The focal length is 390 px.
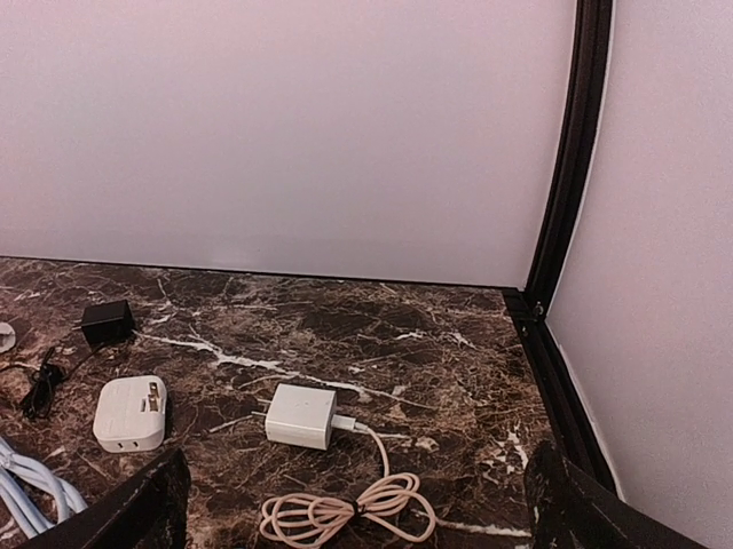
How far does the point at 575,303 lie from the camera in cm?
39.4

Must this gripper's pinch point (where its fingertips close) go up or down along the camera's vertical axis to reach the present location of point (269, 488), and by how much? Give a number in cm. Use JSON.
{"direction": "down", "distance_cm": 8.8}

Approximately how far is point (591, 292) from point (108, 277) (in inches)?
22.52

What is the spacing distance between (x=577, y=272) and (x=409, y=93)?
0.884 ft

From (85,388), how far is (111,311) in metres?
0.086

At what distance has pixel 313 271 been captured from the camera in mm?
489

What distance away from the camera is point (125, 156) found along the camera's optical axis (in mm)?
422

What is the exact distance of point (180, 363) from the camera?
0.322 m

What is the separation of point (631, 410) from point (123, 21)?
651mm

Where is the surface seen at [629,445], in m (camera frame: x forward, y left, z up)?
(0.248, -0.224, -0.140)

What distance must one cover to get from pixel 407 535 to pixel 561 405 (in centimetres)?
18.8

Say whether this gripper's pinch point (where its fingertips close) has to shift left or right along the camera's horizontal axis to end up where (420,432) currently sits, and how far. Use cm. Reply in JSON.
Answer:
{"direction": "right", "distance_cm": 4.7}

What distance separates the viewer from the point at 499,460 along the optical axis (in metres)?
0.247

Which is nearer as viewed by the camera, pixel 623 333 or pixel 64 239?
pixel 623 333

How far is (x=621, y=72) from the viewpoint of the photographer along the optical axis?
289 millimetres

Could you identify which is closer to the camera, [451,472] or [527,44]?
[451,472]

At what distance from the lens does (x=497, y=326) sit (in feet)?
1.257

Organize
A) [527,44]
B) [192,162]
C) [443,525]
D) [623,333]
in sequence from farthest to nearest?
[192,162] > [527,44] > [623,333] > [443,525]

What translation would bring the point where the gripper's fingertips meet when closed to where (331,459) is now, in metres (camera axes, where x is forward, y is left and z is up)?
(0.157, 0.017, -0.075)

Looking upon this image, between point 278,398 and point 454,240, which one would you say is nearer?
point 278,398

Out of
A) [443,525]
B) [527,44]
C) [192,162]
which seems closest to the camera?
[443,525]

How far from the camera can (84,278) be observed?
0.433 m

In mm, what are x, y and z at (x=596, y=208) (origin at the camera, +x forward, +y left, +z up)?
(358, -254, 70)

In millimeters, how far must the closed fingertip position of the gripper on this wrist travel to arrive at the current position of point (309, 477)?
169

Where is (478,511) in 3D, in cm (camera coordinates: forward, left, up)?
(21.3, -7.8, -15.2)

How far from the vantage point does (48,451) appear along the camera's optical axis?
219 millimetres

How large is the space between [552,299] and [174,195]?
0.491 meters
